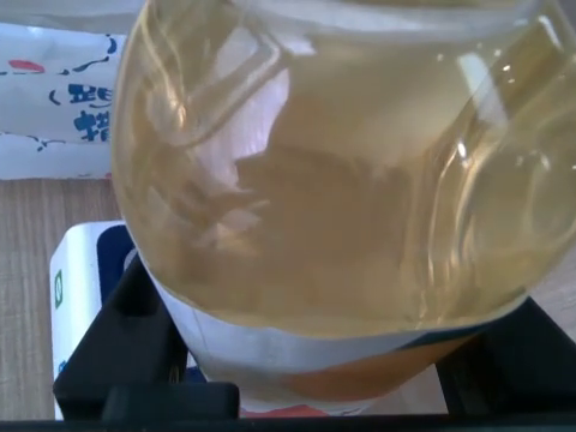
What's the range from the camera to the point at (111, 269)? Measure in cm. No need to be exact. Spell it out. Seventeen centimetres.
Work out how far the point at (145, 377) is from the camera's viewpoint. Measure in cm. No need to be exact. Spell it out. Seven centimetres.
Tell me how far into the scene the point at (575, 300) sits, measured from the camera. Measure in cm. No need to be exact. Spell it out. Thirty-one centimetres.
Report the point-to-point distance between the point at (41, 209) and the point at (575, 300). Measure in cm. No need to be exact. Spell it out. Thirty-eight centimetres.
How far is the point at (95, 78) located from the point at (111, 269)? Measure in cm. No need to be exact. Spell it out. Ten centimetres.
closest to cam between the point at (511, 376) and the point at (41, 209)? The point at (511, 376).
